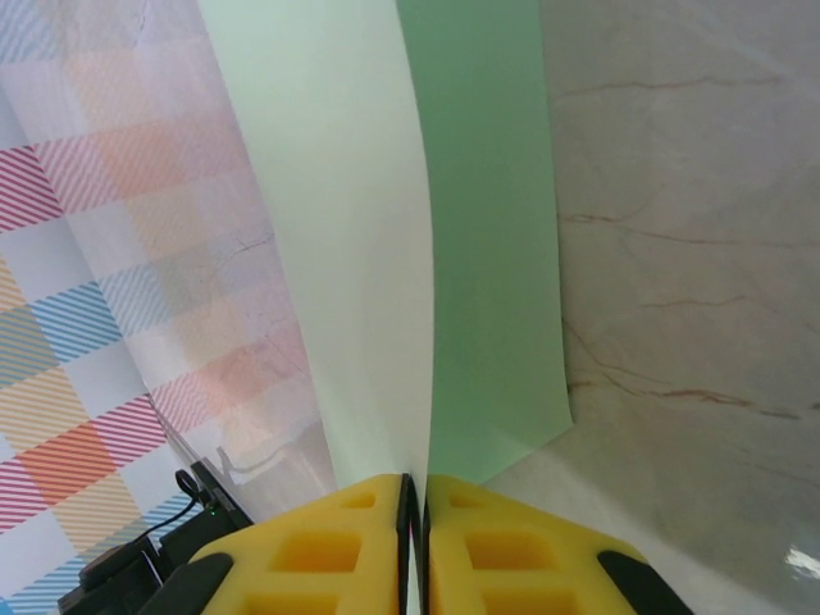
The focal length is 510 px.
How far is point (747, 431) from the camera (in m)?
0.066
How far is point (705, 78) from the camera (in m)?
0.053
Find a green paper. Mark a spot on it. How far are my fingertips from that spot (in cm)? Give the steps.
Where the fingertips would meet: pixel (412, 499), depth ≈ 9.3 cm
Green paper: pixel (474, 50), depth ≈ 6.9 cm
Ahead = object depth − fingertip depth = 6.9 − 9.3 = -2.4 cm
Right of the fingertips ≈ 0.8 cm
Down from the fingertips ≈ -7.1 cm
Distance = √(ahead² + right² + down²) = √((-2.4)² + 0.8² + (-7.1)²) = 7.5 cm
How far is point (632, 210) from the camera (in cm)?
6.5
